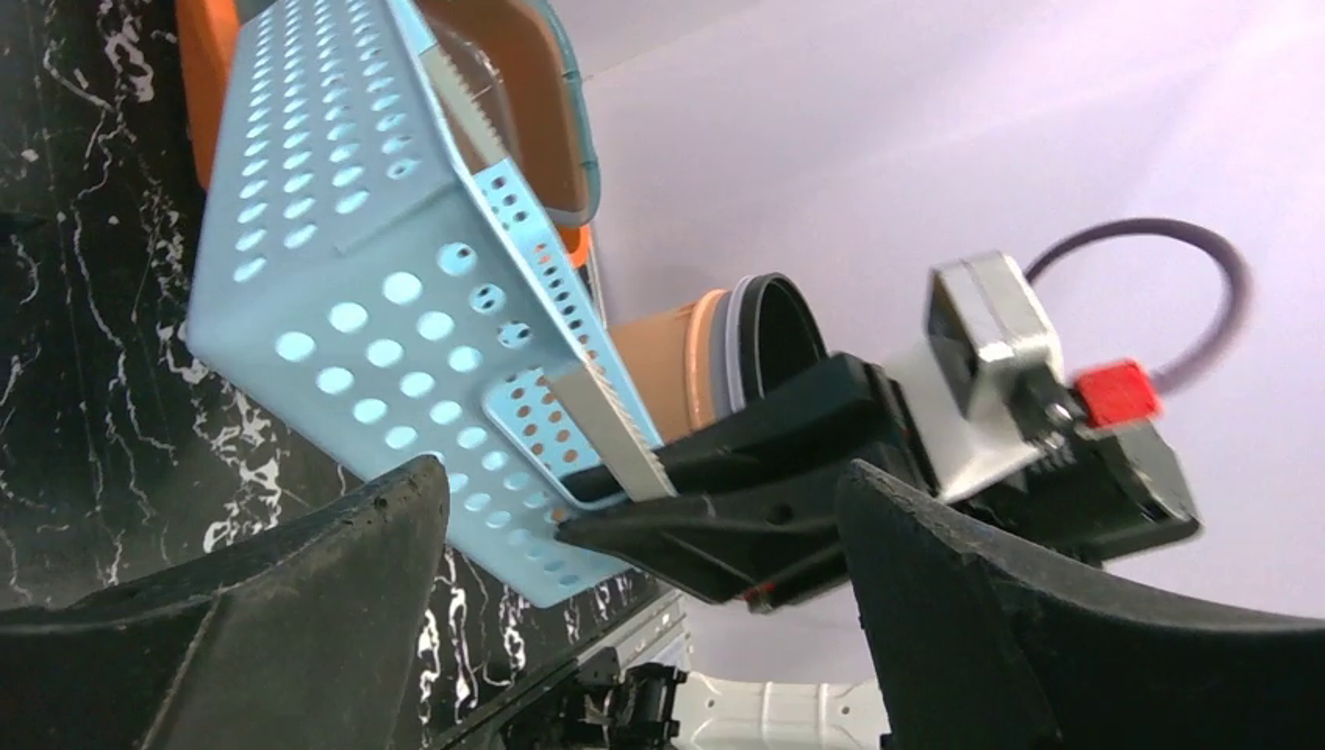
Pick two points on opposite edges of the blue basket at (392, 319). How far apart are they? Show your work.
Real size ≈ 24.8 cm
Opposite edges: (231, 86), (587, 587)
Apparent size = √((587 - 231)² + (587 - 86)²) = 615 px
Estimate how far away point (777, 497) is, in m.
0.239
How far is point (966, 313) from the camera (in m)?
0.205
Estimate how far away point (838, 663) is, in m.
0.875
